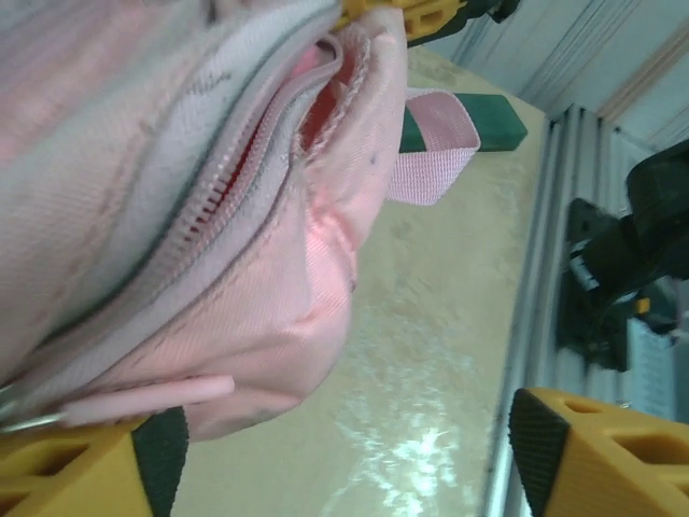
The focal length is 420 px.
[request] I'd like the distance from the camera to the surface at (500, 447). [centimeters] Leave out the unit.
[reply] 31.4
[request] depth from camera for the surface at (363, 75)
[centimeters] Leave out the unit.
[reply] 10.5
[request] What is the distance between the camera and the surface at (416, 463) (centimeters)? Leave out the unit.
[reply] 29.1
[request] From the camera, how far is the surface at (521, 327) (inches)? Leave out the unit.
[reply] 14.9
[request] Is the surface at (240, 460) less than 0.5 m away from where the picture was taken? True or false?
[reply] True
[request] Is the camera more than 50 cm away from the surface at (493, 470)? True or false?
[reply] False
